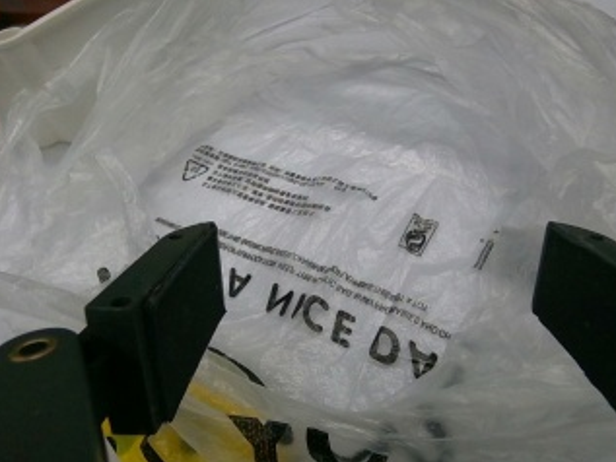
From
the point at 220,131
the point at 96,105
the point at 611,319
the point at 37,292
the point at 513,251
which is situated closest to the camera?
the point at 611,319

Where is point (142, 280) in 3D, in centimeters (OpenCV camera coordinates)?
(-2.8, 0.9, 7.6)

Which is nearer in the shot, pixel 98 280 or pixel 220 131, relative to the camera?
pixel 98 280

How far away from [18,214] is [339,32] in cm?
21.6

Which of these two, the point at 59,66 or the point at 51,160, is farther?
the point at 51,160

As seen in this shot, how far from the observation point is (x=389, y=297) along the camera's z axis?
0.183 metres

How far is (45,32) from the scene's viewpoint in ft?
0.807

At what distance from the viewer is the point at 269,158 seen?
258mm

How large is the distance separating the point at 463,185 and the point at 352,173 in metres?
0.060

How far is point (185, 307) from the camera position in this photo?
0.272 feet

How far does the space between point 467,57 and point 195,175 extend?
0.556 ft

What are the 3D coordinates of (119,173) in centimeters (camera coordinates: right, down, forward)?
(-8.9, -2.7, 20.9)

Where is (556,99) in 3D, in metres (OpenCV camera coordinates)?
(0.109, -0.058, 0.177)

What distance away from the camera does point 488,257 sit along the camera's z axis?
0.183m

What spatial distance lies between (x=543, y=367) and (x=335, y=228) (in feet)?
0.362

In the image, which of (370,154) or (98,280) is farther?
(370,154)

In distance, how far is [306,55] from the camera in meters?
0.289

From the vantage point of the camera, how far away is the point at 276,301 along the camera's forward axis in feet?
0.633

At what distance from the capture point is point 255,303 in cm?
19.5

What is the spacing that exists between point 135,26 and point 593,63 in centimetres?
23.8

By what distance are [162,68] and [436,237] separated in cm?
18.2

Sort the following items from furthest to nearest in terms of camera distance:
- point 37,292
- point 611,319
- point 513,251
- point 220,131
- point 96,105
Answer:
1. point 220,131
2. point 96,105
3. point 37,292
4. point 513,251
5. point 611,319

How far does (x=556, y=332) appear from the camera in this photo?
0.294 ft
